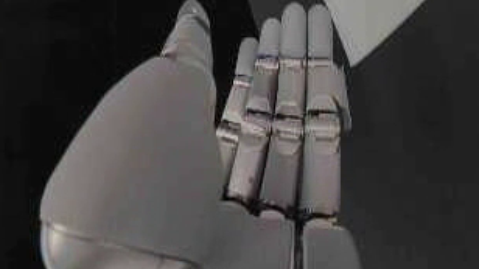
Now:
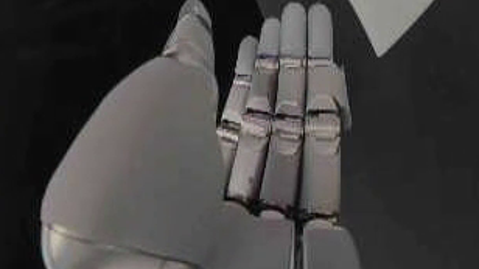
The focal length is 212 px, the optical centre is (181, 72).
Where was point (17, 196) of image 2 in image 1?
[6, 170]
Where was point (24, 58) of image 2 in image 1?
[19, 34]
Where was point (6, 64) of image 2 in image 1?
[2, 39]
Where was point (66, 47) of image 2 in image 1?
[61, 27]
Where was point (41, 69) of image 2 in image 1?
[36, 46]
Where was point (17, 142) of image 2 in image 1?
[9, 116]
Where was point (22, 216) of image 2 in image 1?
[10, 190]
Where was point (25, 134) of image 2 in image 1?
[17, 109]
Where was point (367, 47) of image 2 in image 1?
[342, 55]
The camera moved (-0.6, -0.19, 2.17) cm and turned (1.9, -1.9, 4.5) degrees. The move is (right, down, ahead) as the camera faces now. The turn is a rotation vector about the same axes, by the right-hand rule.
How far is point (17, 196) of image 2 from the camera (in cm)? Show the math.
In image 1: (6, 170)
Lens distortion: too large to triangulate
Depth by eye ≈ 56.4 cm
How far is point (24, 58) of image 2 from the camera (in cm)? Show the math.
In image 1: (19, 34)
Lens distortion: too large to triangulate
Depth by eye ≈ 83.0 cm
